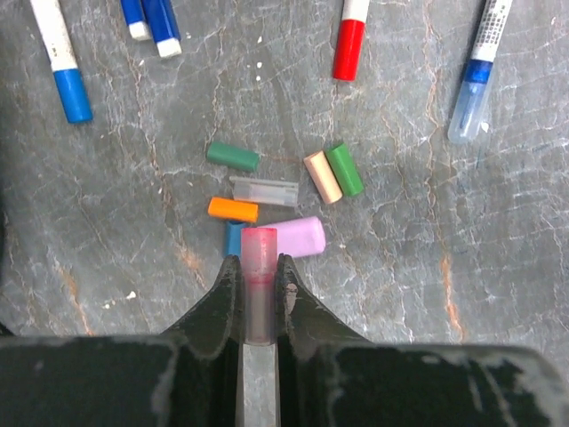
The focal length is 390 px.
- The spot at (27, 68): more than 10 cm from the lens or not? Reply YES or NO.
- YES
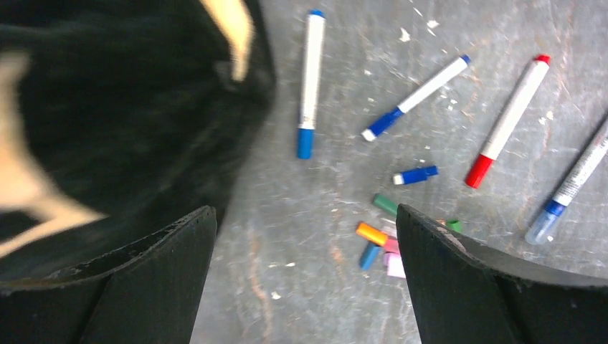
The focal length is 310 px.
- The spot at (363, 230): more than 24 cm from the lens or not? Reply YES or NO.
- YES
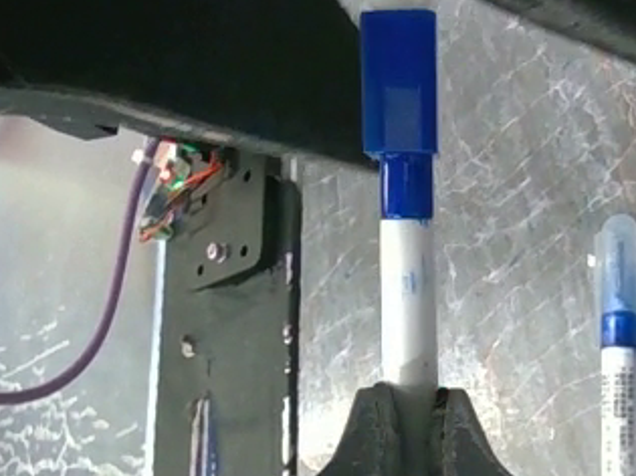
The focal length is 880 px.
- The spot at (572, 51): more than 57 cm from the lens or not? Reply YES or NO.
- NO
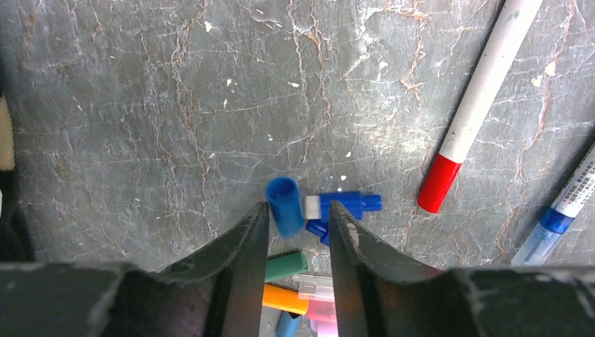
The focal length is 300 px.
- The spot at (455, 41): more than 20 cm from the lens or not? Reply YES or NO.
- NO
